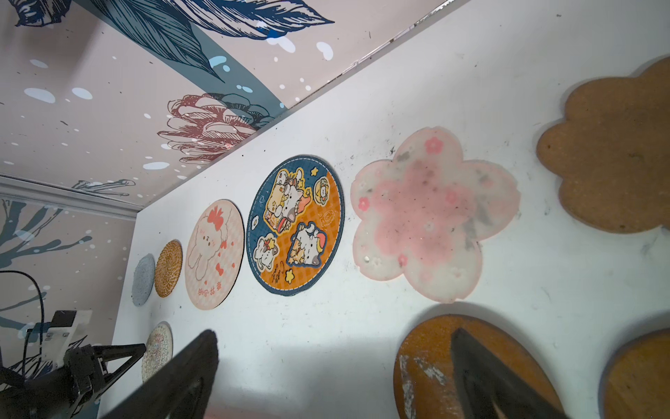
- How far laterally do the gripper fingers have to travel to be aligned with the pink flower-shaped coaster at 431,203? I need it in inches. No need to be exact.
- 4 in right, roughly.
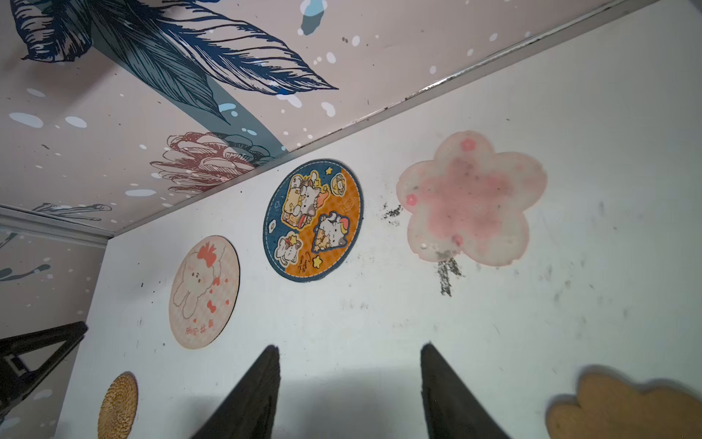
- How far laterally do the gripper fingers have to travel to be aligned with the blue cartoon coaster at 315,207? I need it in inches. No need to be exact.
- 2 in left, roughly.
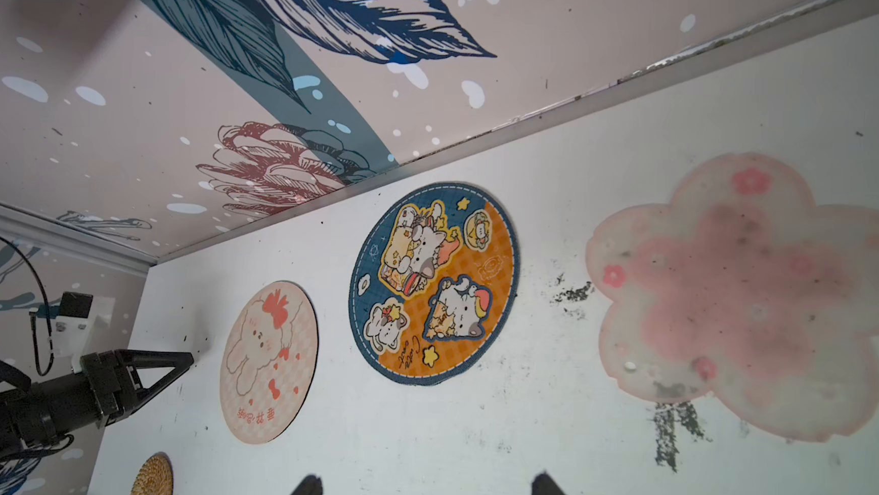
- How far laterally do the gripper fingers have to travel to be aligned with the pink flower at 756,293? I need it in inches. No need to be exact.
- 7 in right, roughly.
